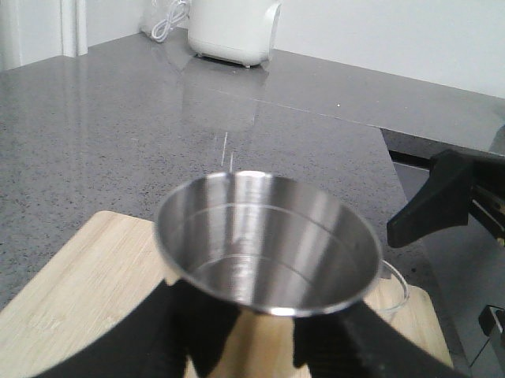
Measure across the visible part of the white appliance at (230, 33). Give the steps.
Physical span ≈ 20.2 cm
Endpoints: (188, 33), (274, 33)
Span in pixels = 274 − 188 = 86 px
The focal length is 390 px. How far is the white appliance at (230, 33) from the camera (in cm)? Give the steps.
Depth = focal length × physical span ÷ span in pixels = 390 × 20.2 ÷ 86 = 91.6 cm
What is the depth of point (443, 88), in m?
1.163
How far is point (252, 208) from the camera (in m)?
0.130
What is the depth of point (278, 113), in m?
0.690
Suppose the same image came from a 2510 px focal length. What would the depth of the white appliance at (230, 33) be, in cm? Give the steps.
Depth = focal length × physical span ÷ span in pixels = 2510 × 20.2 ÷ 86 = 589.6 cm
